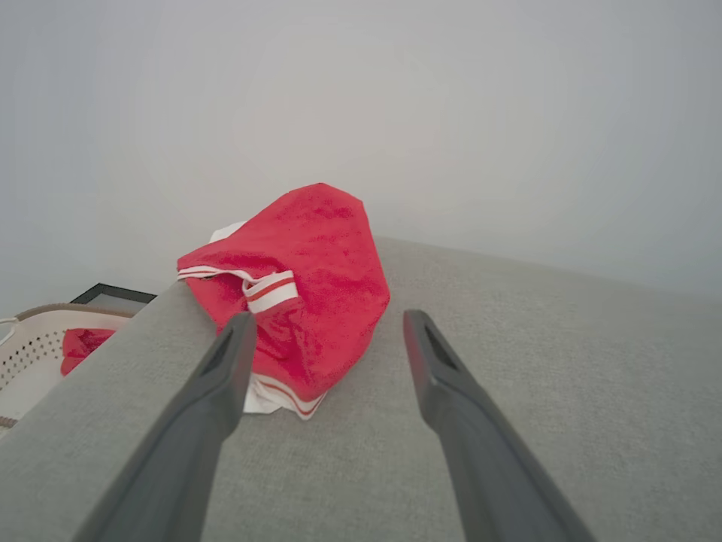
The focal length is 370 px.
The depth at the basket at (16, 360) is 0.557 m.
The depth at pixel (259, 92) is 0.636 m.
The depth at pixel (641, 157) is 0.600 m.
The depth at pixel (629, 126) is 0.585 m.
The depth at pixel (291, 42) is 0.596 m.
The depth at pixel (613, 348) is 0.326 m.
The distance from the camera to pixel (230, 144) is 0.682 m.
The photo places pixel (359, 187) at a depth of 0.681 m.
